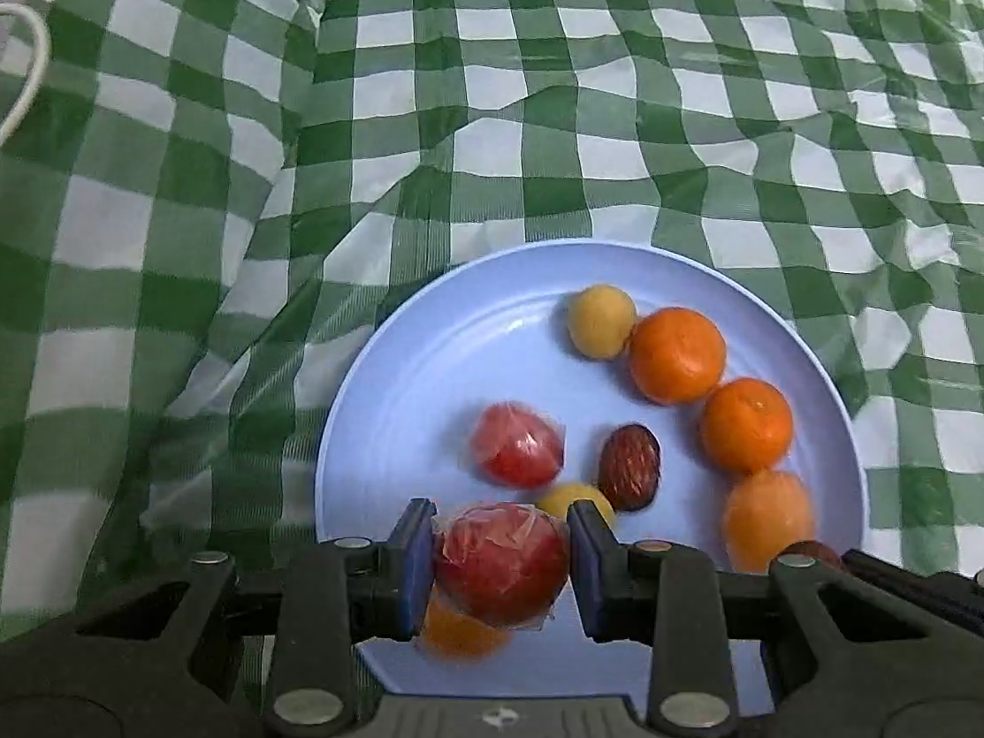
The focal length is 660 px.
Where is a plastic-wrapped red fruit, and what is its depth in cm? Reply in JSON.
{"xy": [517, 445], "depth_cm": 21.6}
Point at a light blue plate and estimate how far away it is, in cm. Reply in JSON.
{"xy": [478, 338], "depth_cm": 25.4}
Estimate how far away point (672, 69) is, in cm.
34.3
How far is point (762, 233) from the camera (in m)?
0.30
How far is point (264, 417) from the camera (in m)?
0.24
